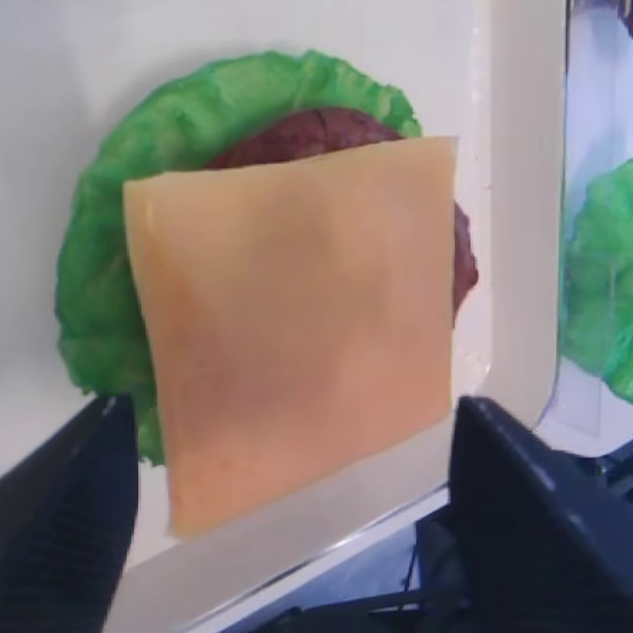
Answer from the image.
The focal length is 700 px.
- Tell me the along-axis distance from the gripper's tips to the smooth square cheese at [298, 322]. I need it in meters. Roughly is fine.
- 0.04 meters
